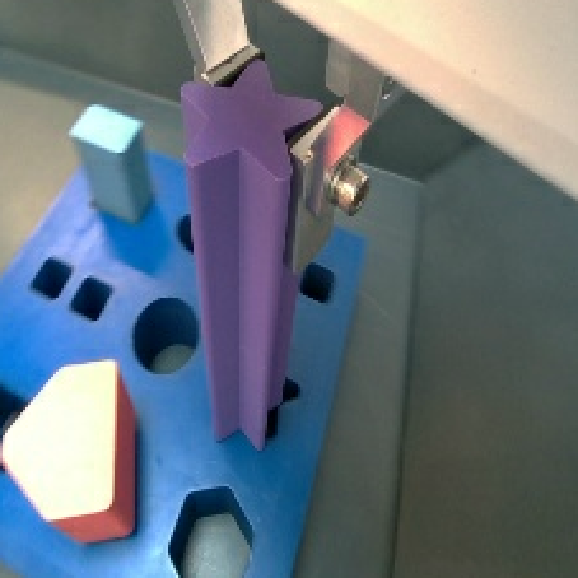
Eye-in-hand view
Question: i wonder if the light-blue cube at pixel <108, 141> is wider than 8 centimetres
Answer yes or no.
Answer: no

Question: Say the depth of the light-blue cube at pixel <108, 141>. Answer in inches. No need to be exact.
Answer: The camera is 10 inches from the light-blue cube at pixel <108, 141>.

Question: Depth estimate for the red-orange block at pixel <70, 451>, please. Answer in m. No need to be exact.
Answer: About 0.17 metres from the camera.

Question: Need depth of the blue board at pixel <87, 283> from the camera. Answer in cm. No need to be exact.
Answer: Maybe 27 centimetres.

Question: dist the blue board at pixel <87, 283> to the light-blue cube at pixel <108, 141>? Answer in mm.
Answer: Best guess: 74 millimetres.

